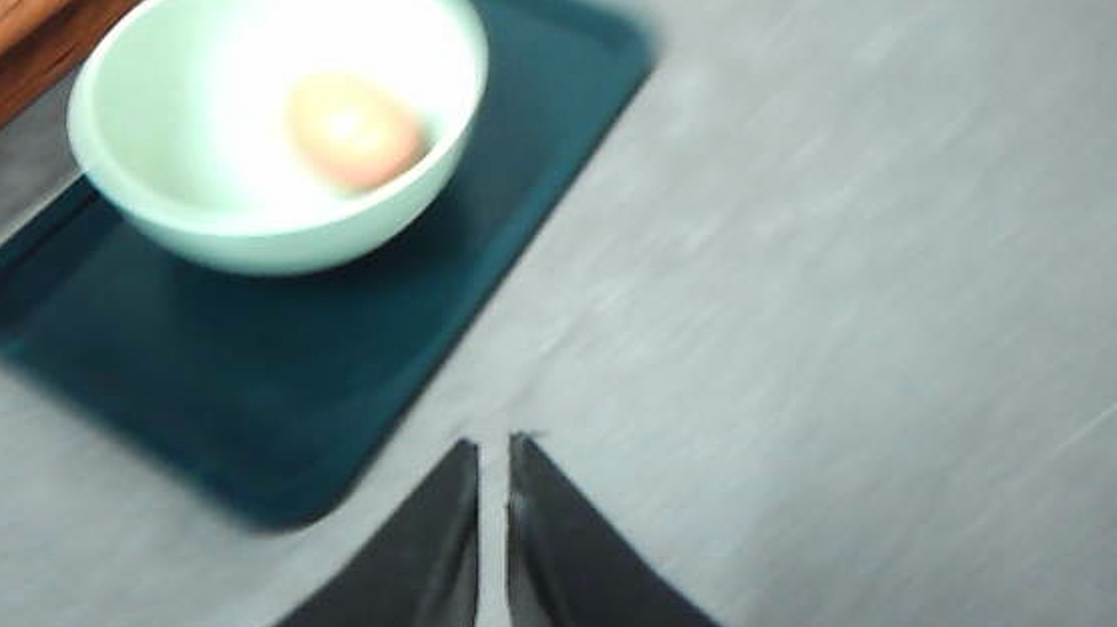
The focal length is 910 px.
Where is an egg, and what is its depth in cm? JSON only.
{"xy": [350, 129], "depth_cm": 31.8}
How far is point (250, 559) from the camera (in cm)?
27.6
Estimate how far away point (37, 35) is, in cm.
36.1
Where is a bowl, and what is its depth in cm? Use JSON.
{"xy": [177, 135], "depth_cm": 33.9}
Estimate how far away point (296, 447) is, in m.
0.292
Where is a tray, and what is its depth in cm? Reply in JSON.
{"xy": [266, 386], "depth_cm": 30.5}
